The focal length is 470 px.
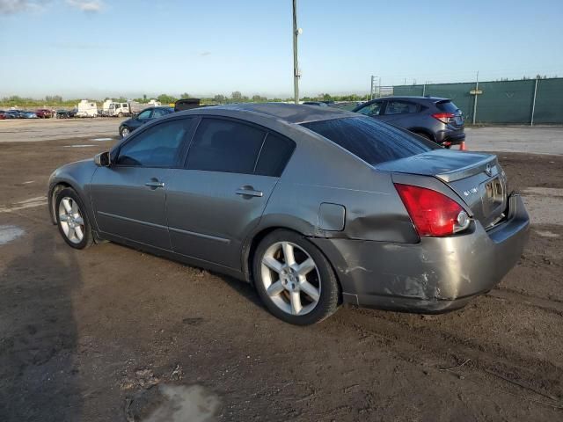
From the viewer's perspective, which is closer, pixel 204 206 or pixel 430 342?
pixel 430 342

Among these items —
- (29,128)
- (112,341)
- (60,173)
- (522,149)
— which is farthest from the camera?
(29,128)

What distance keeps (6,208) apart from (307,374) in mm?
6517

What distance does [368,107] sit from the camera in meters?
12.4

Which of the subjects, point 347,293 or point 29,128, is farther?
point 29,128

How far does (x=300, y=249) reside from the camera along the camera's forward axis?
3236 millimetres

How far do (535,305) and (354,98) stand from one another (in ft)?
201

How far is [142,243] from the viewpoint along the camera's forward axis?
4410 millimetres

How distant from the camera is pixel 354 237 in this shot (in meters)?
2.95

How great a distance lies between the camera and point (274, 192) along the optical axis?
3289 mm

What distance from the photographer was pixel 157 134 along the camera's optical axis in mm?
4371

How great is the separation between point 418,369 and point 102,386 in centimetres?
186

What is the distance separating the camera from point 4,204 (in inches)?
305

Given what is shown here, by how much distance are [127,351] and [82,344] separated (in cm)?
35

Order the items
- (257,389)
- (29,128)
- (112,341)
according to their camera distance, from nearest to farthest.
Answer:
1. (257,389)
2. (112,341)
3. (29,128)

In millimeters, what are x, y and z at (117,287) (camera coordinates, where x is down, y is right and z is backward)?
(681, -1467, -4180)

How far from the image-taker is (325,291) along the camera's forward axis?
3150 mm

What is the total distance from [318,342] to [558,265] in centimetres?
261

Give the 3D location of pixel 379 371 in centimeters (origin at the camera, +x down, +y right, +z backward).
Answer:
(96, 59, -279)

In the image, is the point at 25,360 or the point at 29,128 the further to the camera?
the point at 29,128

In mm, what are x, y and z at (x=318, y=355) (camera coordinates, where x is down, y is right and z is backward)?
(923, 239, -2982)

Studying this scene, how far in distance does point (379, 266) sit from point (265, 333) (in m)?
0.97

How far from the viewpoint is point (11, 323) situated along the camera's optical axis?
3.48 meters
